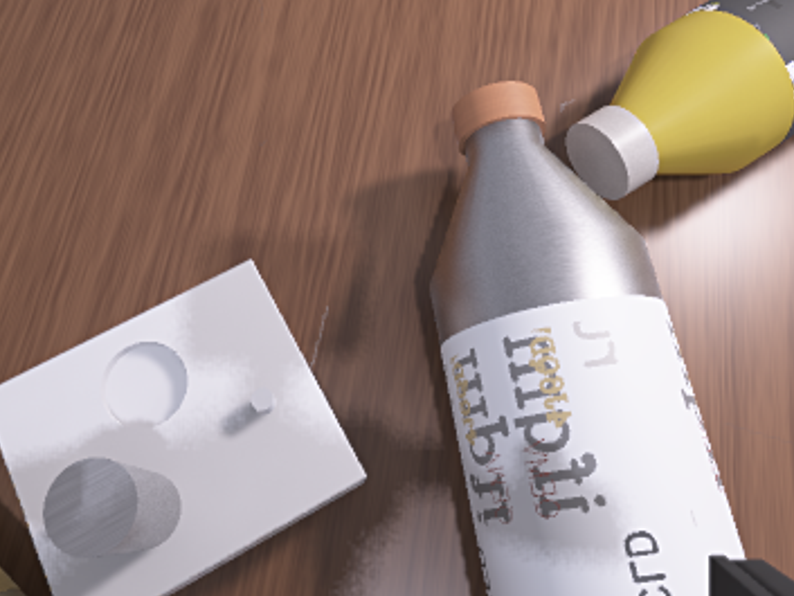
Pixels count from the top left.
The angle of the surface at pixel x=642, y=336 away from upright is 65°.
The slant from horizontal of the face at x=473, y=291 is 51°.
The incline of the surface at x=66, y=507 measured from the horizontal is 0°.
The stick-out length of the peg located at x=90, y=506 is 4.7 centimetres.
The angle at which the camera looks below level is 73°.
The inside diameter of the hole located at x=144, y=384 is 2.6 centimetres.
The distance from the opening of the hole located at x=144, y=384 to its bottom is 0.5 centimetres.
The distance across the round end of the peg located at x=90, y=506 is 2.1 centimetres.
